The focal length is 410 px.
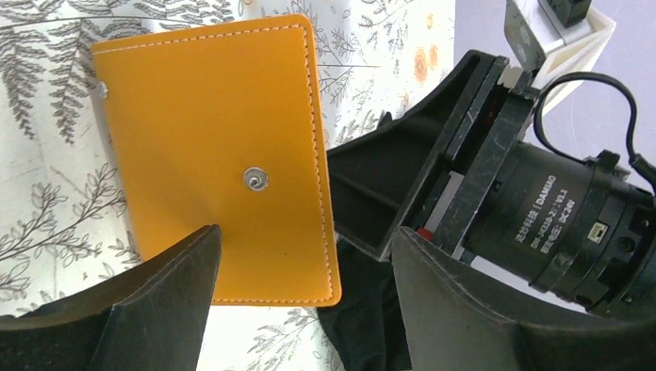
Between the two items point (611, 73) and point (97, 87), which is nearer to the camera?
point (97, 87)

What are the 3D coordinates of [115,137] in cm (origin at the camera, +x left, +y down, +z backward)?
(8.0, -1.8, -14.8)

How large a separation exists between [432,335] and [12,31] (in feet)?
0.514

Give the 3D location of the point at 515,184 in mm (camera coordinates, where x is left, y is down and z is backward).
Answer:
(-76, -1, -168)

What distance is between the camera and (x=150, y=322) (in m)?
0.084

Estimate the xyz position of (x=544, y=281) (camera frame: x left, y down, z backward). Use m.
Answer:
(-0.090, 0.040, -0.171)

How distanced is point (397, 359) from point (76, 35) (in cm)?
28.8

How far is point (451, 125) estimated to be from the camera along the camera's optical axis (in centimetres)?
17.2

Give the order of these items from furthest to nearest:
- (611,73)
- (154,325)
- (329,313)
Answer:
(611,73)
(329,313)
(154,325)

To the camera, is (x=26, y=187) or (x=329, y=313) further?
(x=329, y=313)

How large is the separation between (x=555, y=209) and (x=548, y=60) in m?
0.071

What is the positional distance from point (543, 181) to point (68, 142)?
183 mm

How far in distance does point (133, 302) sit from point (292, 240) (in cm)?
7.8

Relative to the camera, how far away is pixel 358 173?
0.198 meters

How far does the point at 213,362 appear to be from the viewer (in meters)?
0.210

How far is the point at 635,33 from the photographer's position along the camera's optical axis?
452 millimetres

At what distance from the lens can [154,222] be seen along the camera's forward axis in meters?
0.157

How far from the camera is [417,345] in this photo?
0.119m

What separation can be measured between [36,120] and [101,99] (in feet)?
0.077

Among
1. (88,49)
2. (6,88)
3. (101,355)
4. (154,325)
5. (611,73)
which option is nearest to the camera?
(101,355)

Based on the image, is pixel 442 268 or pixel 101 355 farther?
pixel 442 268

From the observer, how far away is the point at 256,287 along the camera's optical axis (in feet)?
0.521

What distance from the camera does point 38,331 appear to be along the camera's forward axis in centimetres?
5.0
